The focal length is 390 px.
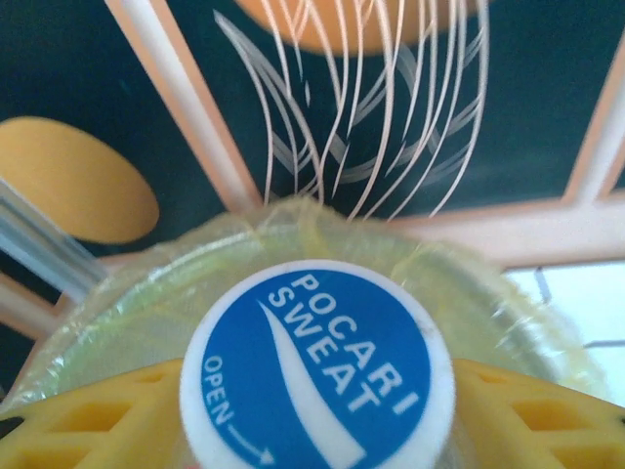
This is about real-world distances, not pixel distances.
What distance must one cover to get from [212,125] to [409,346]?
1.030 ft

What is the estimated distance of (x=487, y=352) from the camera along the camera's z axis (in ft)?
0.56

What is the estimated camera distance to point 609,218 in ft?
1.35

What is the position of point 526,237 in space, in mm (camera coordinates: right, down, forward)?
(249, 1, 441)

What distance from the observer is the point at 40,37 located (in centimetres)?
28.6

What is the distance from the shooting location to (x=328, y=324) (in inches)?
2.94

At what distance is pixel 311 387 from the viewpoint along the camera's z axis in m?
0.07

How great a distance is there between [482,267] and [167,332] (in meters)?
0.20

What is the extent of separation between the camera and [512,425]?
0.07 metres

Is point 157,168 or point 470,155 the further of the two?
point 157,168

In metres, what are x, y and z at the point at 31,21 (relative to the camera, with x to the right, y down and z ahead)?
(-0.202, -0.156, 0.277)

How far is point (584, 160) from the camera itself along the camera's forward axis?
355mm

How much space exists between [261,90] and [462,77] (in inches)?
6.25

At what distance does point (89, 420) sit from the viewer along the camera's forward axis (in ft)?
0.21

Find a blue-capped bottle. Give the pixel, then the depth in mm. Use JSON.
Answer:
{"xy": [318, 361], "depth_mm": 69}

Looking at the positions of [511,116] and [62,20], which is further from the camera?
[511,116]

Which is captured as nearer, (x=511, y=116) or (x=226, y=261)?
(x=226, y=261)

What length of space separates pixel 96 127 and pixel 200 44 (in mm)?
135
